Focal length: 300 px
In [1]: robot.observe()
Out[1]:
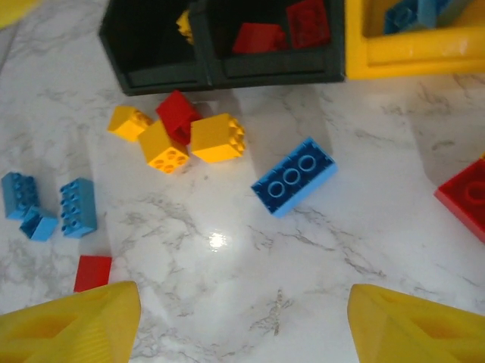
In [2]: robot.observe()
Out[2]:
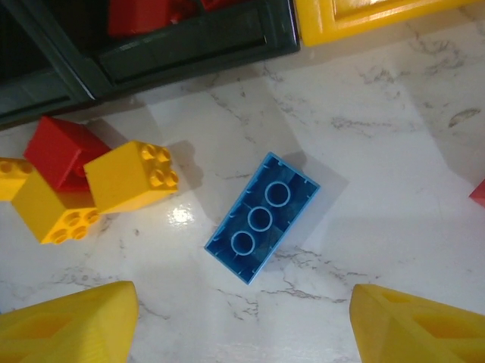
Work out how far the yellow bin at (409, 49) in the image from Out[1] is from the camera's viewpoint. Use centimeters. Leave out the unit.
20.7
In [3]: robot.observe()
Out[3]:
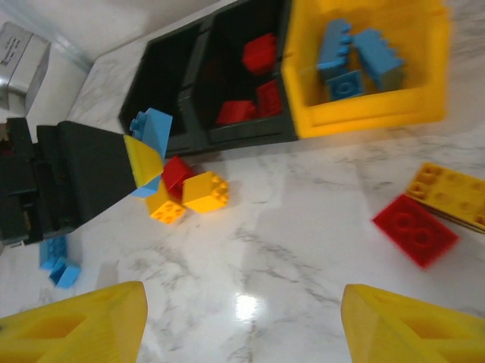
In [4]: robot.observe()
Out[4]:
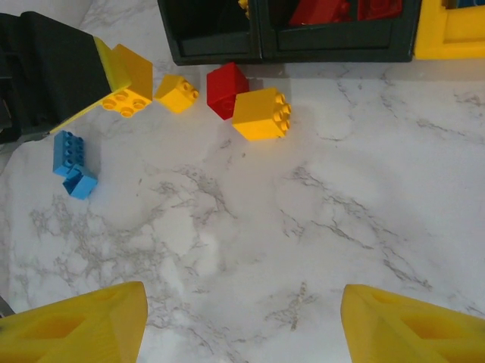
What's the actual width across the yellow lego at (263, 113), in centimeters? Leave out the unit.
5.1
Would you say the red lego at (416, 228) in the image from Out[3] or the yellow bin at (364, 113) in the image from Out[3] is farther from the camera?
yellow bin
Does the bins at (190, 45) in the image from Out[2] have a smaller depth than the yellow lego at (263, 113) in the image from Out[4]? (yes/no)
yes
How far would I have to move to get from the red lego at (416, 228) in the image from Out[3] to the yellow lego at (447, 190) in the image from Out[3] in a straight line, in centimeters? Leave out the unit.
3.5
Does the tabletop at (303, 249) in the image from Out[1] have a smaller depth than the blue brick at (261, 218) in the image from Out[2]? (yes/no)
no
